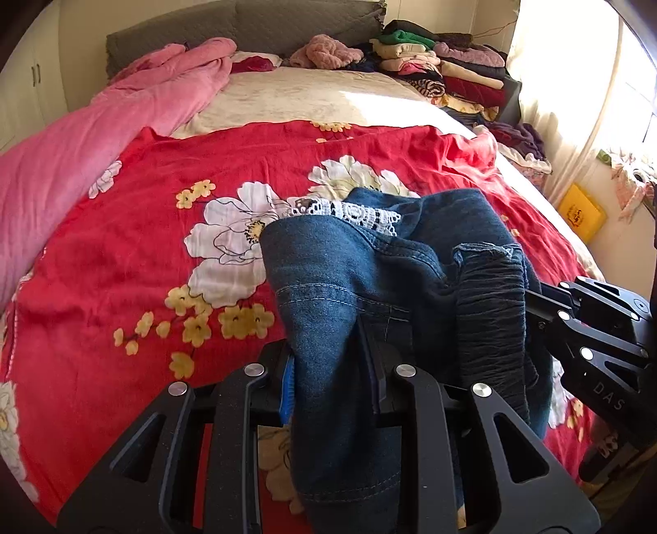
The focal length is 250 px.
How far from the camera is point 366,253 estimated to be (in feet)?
0.411

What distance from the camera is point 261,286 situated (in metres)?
0.205

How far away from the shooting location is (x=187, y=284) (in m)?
0.202

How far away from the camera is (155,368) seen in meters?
0.154

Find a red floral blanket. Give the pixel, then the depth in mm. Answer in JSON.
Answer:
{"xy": [123, 263], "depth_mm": 198}

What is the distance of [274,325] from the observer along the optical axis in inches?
7.32

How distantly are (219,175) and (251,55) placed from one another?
149.4 centimetres

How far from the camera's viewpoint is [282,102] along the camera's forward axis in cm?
62.8

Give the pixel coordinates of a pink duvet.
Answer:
[82, 136]

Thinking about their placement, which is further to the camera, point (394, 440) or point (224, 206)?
point (224, 206)

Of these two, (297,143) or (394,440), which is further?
(297,143)

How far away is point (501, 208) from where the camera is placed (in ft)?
1.078

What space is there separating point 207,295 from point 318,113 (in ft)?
1.805

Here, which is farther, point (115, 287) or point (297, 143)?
point (297, 143)

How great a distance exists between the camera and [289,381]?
0.080 m

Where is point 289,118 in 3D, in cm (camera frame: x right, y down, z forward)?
(-9.1, -34.0, 52.7)

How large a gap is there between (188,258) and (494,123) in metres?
1.828

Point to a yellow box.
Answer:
[581, 212]

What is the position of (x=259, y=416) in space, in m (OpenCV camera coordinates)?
(-0.020, 0.046, 0.063)
